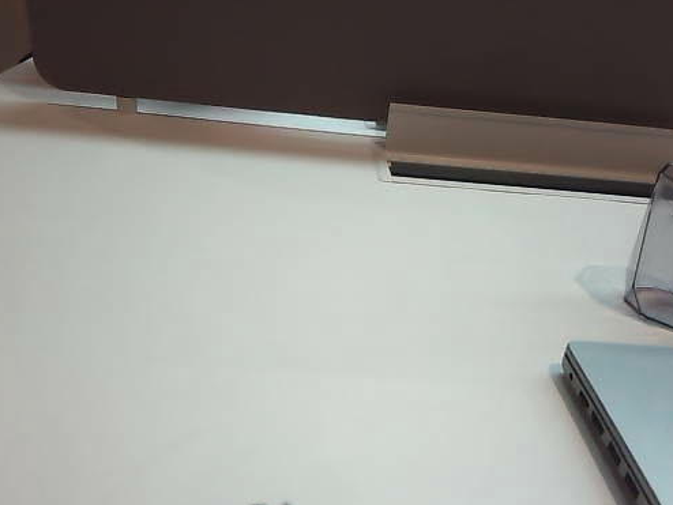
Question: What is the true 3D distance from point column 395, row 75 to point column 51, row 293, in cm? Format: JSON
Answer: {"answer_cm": 49.6}

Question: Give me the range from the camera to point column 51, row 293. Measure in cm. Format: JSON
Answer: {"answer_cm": 40.5}

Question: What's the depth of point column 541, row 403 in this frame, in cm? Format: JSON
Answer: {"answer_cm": 36.0}

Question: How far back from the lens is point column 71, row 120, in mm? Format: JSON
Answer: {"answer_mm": 727}

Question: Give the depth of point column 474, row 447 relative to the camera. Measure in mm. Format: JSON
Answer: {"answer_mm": 322}

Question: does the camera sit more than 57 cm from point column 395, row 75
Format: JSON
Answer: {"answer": true}

